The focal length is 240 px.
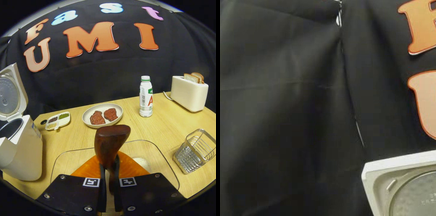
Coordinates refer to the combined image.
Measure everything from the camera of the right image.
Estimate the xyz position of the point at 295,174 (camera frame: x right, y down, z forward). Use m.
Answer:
(-0.122, 0.231, 0.758)

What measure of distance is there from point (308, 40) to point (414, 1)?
48.3cm

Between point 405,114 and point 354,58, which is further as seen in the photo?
point 354,58

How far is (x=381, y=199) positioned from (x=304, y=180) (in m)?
0.46

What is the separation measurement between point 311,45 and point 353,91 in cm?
31.8

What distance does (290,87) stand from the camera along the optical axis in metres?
0.87

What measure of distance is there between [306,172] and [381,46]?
0.65m

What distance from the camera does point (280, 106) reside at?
2.676 feet

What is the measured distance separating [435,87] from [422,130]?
0.20 m

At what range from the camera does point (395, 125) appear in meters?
0.93

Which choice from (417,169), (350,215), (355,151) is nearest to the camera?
(417,169)

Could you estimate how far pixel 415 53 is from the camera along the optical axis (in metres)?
0.86

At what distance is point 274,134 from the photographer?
0.76m

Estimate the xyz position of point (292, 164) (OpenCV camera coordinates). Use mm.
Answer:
(-128, 196, 763)

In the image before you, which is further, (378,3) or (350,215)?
(378,3)

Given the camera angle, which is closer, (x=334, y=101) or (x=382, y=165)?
(x=382, y=165)

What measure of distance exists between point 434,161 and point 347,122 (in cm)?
70.9

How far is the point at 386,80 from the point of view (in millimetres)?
959

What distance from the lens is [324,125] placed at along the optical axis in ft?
3.00

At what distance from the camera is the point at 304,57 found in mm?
968

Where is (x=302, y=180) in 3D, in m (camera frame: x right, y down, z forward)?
(-0.103, 0.256, 0.762)

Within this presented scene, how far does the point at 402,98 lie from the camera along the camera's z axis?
2.958 feet

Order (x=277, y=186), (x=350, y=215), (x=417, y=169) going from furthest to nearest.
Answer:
1. (x=350, y=215)
2. (x=277, y=186)
3. (x=417, y=169)
